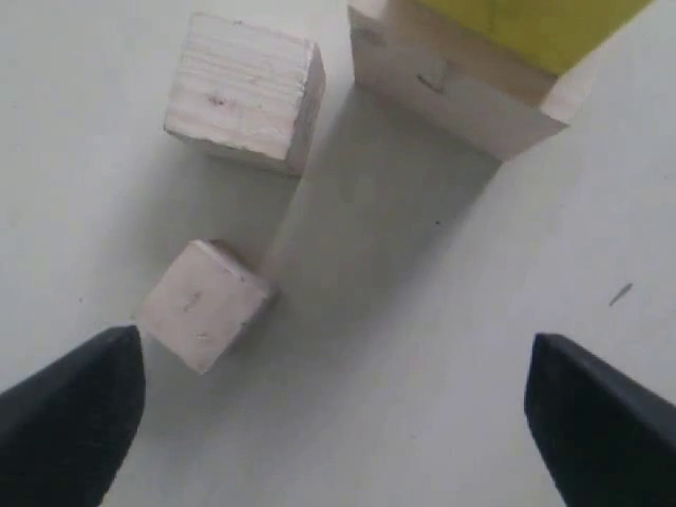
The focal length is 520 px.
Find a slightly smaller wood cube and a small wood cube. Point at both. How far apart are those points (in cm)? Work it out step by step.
Slightly smaller wood cube: pixel (205, 301), depth ≈ 20.8 cm
Small wood cube: pixel (247, 90), depth ≈ 19.9 cm
Difference across the image ≈ 8.4 cm
Depth difference = 20.8 − 19.9 = 0.9 cm
Straight-line distance = √(difference across the image² + depth difference²) = √(8.4² + 0.9²) = 8.4 cm
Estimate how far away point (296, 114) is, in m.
0.198
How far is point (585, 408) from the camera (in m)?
0.097
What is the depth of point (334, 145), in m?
0.246
